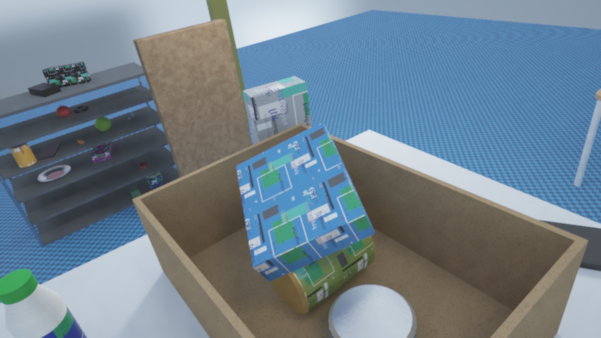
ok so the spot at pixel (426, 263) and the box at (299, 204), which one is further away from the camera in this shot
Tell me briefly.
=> The spot at pixel (426, 263), I'd say.
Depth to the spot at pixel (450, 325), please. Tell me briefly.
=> Looks like 40.0 centimeters.
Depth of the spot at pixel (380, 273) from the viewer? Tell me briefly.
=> The depth is 47.1 centimeters.
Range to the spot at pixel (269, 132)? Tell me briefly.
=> 59.5 centimeters from the camera.
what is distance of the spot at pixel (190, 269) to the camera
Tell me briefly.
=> Depth: 35.1 centimeters.
